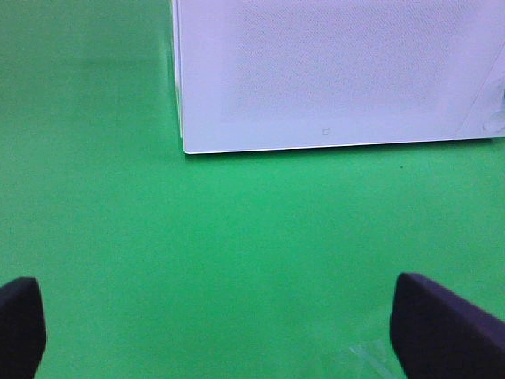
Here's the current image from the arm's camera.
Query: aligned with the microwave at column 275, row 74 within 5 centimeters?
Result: no
